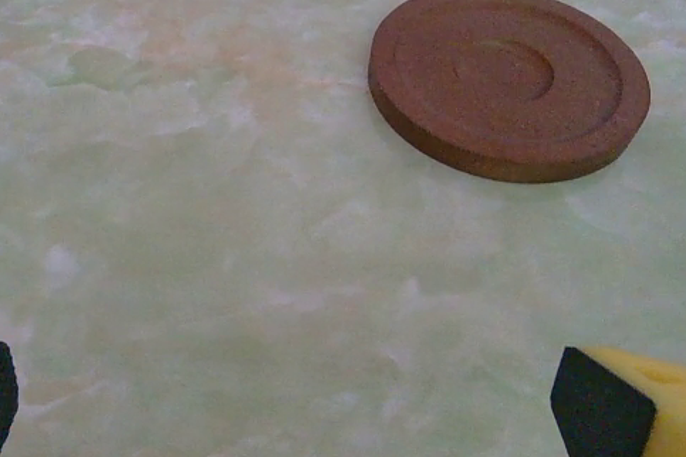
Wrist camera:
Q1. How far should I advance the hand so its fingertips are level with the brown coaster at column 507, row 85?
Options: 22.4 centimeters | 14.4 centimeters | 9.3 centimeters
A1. 14.4 centimeters

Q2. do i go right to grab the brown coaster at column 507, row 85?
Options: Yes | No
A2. Yes

